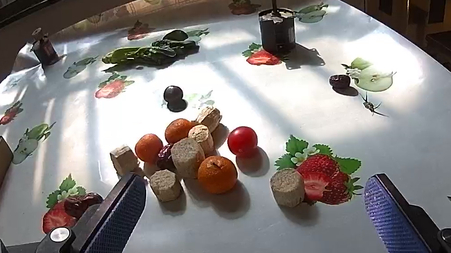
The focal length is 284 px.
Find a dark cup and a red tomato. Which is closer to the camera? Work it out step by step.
Dark cup: pixel (277, 30), depth ≈ 43.4 cm
Red tomato: pixel (243, 141), depth ≈ 26.5 cm
Depths: 26.5 < 43.4
Closer: red tomato
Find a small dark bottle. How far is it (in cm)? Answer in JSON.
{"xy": [44, 49], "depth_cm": 59.3}
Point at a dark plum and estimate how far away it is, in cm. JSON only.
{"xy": [172, 94], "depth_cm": 36.2}
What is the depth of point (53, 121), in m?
0.370
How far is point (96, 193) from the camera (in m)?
0.250
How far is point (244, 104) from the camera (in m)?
0.347
